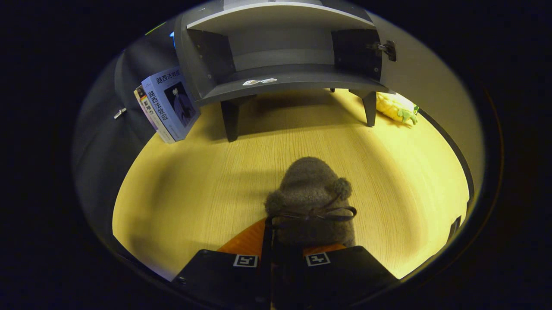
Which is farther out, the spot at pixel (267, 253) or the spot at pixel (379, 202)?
the spot at pixel (379, 202)
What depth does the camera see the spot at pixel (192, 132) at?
35.7 cm
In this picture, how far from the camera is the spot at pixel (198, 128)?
36.8 cm
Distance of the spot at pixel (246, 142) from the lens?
28.9 cm
